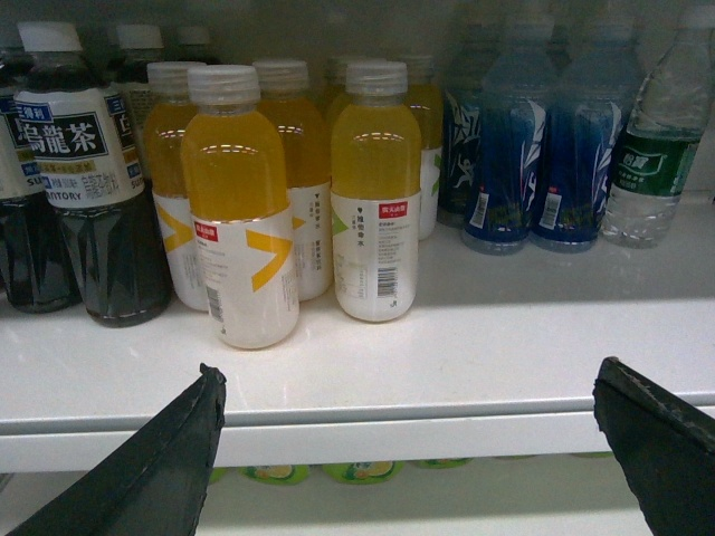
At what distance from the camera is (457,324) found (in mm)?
349

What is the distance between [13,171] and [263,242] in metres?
0.190

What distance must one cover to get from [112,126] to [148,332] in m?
0.147

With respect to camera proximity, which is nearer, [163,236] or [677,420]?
[677,420]

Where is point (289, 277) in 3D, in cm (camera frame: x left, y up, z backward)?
(5.4, 0.0, -31.5)

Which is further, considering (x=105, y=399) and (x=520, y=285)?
(x=520, y=285)

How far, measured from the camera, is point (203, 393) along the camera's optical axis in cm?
8.8

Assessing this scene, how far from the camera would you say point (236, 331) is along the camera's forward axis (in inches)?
12.32

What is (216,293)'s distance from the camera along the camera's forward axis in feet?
0.991

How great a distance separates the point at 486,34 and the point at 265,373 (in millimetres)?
377

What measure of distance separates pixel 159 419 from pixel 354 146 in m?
0.240

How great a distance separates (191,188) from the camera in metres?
0.272

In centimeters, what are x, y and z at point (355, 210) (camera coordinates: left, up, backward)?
(0.7, 4.6, -30.7)

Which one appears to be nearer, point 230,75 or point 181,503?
point 181,503

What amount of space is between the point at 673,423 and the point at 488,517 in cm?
48.0

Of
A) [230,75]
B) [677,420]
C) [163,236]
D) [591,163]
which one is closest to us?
[677,420]

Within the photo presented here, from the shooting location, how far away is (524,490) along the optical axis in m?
0.511

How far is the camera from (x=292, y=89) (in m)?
0.316

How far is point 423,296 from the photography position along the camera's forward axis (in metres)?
0.386

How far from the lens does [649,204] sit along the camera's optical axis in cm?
43.9

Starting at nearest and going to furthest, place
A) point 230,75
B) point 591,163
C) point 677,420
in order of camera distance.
point 677,420, point 230,75, point 591,163

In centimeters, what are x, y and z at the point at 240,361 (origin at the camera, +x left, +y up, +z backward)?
(8.7, -5.8, -30.7)

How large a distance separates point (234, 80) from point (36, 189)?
187mm
